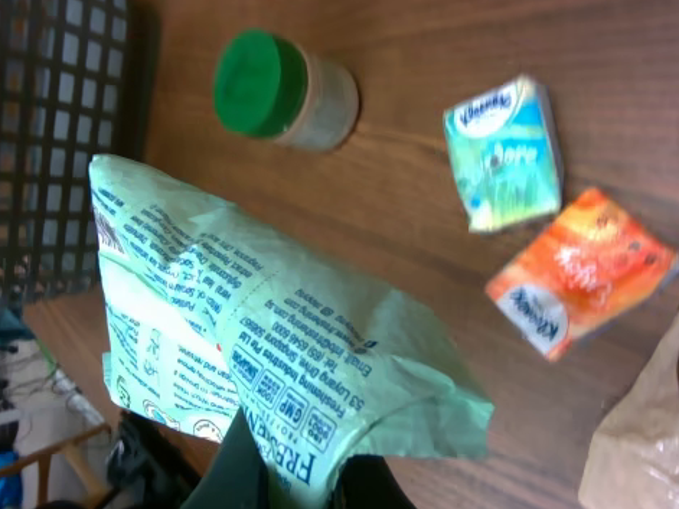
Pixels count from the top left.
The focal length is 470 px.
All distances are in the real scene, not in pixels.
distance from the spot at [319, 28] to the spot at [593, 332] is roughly 289 millimeters
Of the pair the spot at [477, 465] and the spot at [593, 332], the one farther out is the spot at [477, 465].
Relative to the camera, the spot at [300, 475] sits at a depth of 65 millimeters.
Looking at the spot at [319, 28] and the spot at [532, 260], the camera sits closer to the spot at [532, 260].
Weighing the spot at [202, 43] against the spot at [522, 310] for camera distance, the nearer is the spot at [522, 310].
